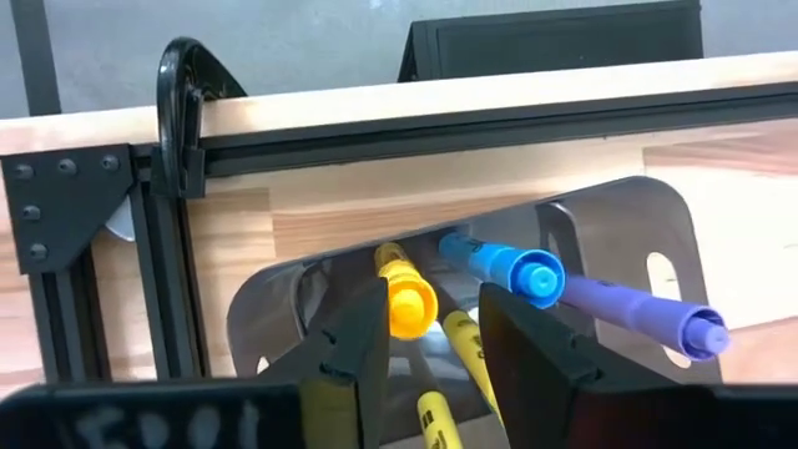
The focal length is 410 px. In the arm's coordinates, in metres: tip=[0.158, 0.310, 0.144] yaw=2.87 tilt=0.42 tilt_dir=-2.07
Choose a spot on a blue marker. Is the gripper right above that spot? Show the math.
Blue marker: at (525, 270)
Going straight down, the gripper lands at: (432, 294)
Error right in the image ~ 0.028 m
Error up in the image ~ 0.008 m
Image right, in the arm's axes = (cos(yaw), sin(yaw)) = (cos(2.87), sin(2.87)) = (-0.963, 0.268)
Image up, in the arm's axes = (-sin(yaw), cos(yaw)) = (-0.268, -0.963)
Move = error right * image right + error up * image up = 0.028 * (-0.963, 0.268) + 0.008 * (-0.268, -0.963) = (-0.029, 0.000) m
Goal = tip + move = (0.158, 0.310) + (-0.029, 0.000) = (0.129, 0.310) m
Distance to move = sqrt((-0.029)**2 + 0.000**2) = 0.029 m
Lined up (within 0.02 m)? 0.029 >= 0.02, so no
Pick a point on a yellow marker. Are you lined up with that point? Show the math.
Yellow marker: at (439, 425)
Going straight down, the gripper lands at: (432, 294)
Error right in the image ~ 0.018 m
Error up in the image ~ -0.077 m
Image right, in the arm's axes = (cos(yaw), sin(yaw)) = (cos(2.87), sin(2.87)) = (-0.963, 0.268)
Image up, in the arm's axes = (-sin(yaw), cos(yaw)) = (-0.268, -0.963)
Move = error right * image right + error up * image up = 0.018 * (-0.963, 0.268) + (-0.077) * (-0.268, -0.963) = (0.003, 0.079) m
Goal = tip + move = (0.158, 0.310) + (0.003, 0.079) = (0.161, 0.389) m
Distance to move = sqrt(0.003**2 + 0.079**2) = 0.079 m
Lined up (within 0.02 m)? 0.079 >= 0.02, so no
